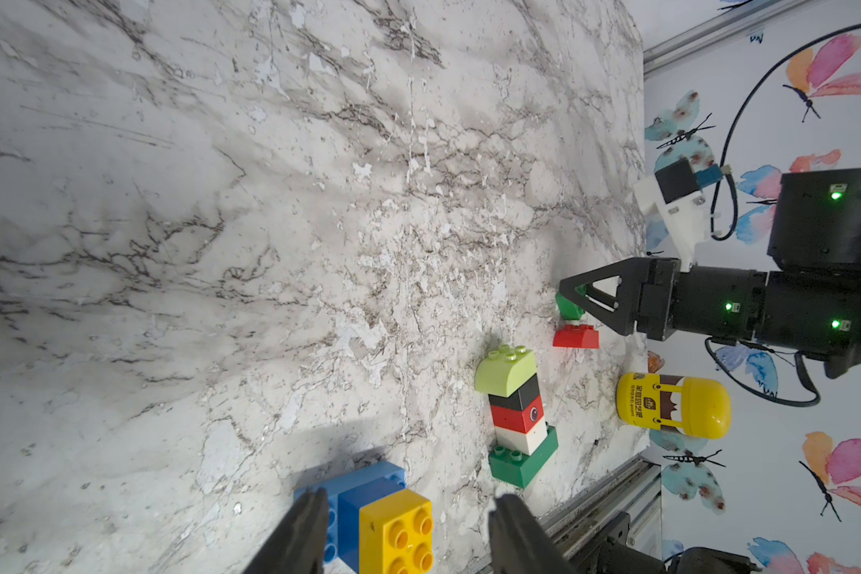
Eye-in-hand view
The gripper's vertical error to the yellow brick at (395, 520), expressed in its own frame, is 3 inches down.
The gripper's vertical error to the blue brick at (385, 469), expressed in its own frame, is 4 inches down.
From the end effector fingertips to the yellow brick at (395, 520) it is 3 inches.
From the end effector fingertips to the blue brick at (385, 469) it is 5 inches.
